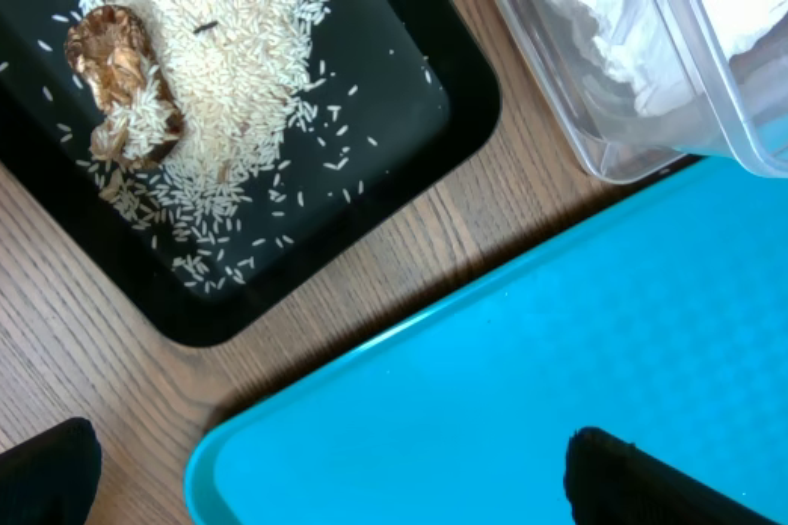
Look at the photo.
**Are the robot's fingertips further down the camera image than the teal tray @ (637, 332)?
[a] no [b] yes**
b

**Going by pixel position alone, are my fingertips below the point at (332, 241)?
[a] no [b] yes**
b

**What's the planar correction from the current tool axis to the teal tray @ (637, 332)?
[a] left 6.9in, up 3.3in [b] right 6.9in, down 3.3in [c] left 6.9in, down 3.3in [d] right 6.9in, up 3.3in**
b

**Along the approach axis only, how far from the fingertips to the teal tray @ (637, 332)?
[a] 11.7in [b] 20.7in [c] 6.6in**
c

